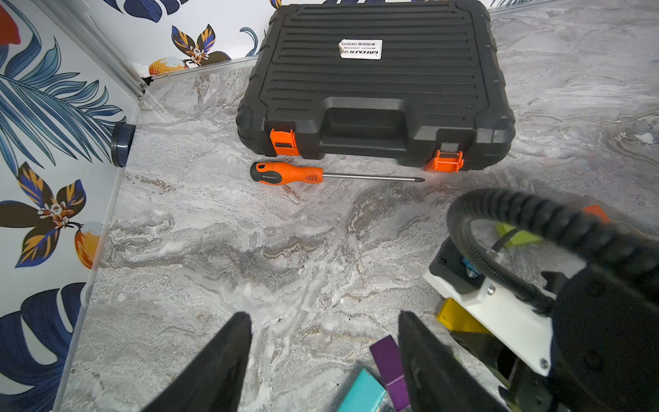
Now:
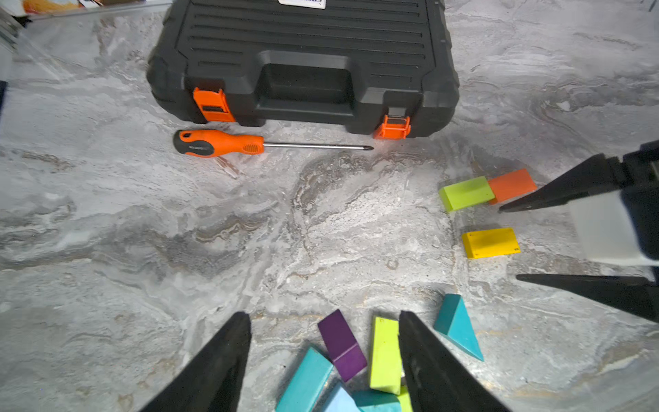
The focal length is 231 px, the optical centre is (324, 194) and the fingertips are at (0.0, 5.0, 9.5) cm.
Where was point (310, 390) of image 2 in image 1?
[362, 411]
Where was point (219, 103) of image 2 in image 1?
[289, 141]
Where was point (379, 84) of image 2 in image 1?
[431, 122]
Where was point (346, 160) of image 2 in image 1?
[398, 191]
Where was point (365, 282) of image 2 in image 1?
[417, 311]
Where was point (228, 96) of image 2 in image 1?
[297, 135]
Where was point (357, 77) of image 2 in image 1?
[411, 116]
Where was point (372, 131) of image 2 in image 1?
[424, 164]
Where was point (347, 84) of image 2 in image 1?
[401, 123]
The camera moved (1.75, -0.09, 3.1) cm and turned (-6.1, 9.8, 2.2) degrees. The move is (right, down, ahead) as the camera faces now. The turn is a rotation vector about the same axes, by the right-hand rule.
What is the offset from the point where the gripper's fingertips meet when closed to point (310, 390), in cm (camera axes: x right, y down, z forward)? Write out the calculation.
In image 1: (362, 411)
Lens distortion: small
With the camera's turn undone = (362, 411) rotated by (6.1, -9.8, -2.2) degrees = (328, 365)
Parallax in y = 365 - 390 = -25 px
Pixels from centre = 365 - 194 = 171 px
Depth = (focal length × move down - pixels from centre × move ahead) / parallax = (231 × (-0.09) - 171 × 3.1) / (-25) = (-20.79 - 530.1) / (-25) = -550.89 / (-25) = 22.0 cm
Right of the camera ≈ -1.3 cm
Down from the camera ≈ 17.5 cm
Offset = (right, down, depth) - fingertips = (-1.3, 17.5, 22.0) - (0.0, 5.0, 9.5) = (-1.3, 12.5, 12.5) cm
Between the fingers? no
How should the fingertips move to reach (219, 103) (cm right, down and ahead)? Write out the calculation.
In image 1: (289, 141)
Lens distortion: small
With the camera's turn undone = (289, 141) rotated by (6.1, -9.8, -2.2) degrees = (243, 114)
Parallax in x = 243 - 219 = 24 px
Pixels from centre = 243 - 324 = -81 px
Depth = (focal length × move right - pixels from centre × move ahead) / parallax = (231 × 1.75 - (-81) × 3.1) / 24 = (404.25 - (-251.1)) / 24 = 655.35 / 24 = 27.3 cm
Right of the camera ≈ -12.4 cm
Down from the camera ≈ -10.1 cm
Offset = (right, down, depth) - fingertips = (-12.4, -10.1, 27.3) - (0.0, 5.0, 9.5) = (-12.4, -15.1, 17.8) cm
Between the fingers? no
